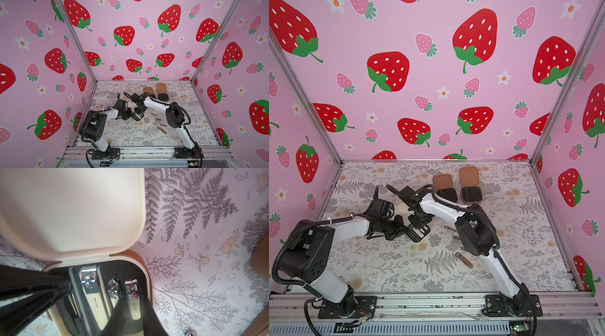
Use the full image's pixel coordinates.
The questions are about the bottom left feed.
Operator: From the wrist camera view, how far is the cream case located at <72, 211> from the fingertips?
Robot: Roughly 9.2 centimeters.
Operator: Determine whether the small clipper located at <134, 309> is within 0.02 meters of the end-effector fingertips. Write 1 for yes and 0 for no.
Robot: 1
